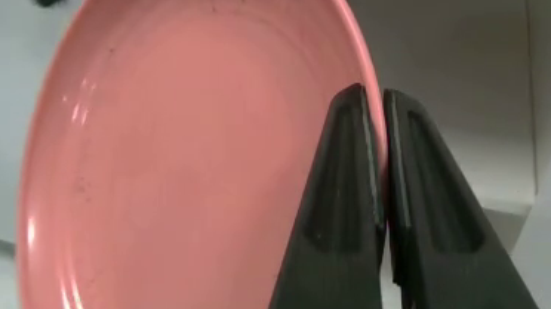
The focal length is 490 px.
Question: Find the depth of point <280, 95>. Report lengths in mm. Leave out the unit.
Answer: 153

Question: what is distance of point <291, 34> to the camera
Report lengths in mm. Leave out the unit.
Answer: 148

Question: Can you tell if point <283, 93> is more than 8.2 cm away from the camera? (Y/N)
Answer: Y

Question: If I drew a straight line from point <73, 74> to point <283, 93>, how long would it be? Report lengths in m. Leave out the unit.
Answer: 0.099

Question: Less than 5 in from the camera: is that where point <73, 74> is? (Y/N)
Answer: N

